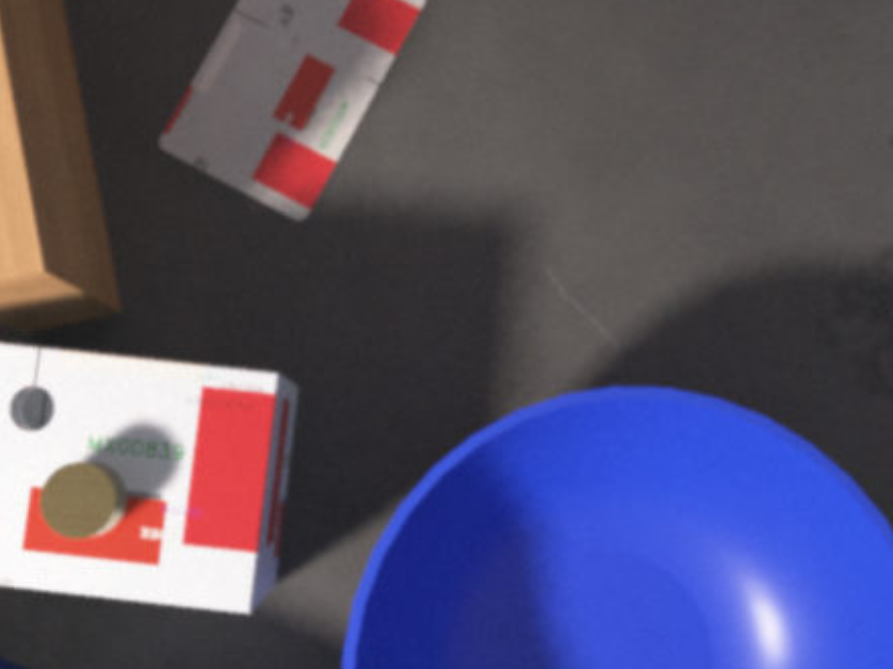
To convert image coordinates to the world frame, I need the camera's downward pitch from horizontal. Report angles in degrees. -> 84 degrees
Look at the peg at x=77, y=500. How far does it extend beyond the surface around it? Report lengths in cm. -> 1.4 centimetres
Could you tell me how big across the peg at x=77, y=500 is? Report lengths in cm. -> 1.9 centimetres
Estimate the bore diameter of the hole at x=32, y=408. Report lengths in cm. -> 1.2 centimetres
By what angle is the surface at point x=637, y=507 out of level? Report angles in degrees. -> 36 degrees
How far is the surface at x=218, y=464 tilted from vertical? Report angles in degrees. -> 90 degrees
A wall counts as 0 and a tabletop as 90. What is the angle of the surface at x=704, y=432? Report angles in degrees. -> 21 degrees
